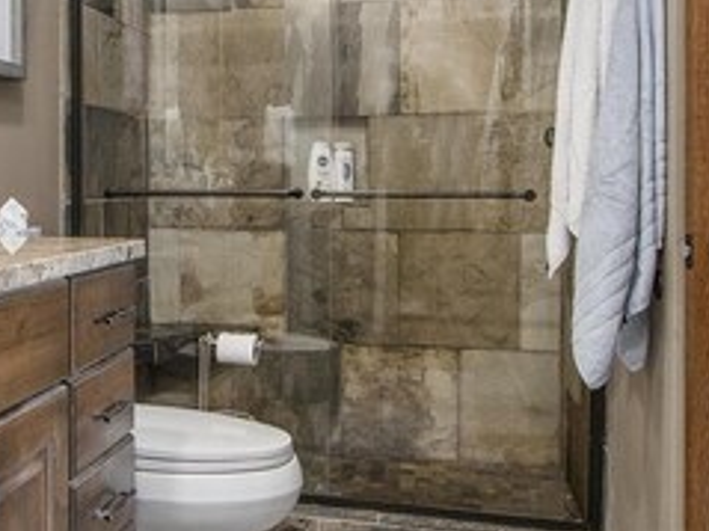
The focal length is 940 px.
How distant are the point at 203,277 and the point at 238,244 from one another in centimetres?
17

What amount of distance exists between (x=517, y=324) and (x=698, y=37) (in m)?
1.66

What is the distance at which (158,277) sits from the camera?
3.27 metres

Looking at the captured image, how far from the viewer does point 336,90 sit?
335cm

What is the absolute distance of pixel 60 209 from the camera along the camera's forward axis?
2797 millimetres

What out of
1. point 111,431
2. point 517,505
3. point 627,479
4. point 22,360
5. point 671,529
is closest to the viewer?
point 22,360

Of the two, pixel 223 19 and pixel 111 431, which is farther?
pixel 223 19

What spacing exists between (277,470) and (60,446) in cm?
85

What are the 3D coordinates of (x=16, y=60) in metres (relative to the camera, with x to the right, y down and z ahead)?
(-0.88, -0.54, 2.33)

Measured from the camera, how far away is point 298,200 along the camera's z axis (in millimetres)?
3350

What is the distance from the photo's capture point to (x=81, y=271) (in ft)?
4.88

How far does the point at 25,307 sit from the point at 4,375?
0.37 feet

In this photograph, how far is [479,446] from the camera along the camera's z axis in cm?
342

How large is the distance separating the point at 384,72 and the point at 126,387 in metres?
1.99

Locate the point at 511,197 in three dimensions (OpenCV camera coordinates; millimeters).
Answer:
(504, -238, 3369)

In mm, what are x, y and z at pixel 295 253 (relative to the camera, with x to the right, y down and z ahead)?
(-222, -44, 3360)

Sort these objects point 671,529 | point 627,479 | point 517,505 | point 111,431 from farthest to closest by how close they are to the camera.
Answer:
1. point 517,505
2. point 627,479
3. point 671,529
4. point 111,431

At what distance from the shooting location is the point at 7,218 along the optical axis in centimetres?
171

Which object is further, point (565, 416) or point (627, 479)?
point (565, 416)

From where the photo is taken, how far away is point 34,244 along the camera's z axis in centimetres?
167

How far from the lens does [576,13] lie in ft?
7.83

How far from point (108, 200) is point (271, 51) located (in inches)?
31.3

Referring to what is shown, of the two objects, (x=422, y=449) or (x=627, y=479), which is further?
(x=422, y=449)
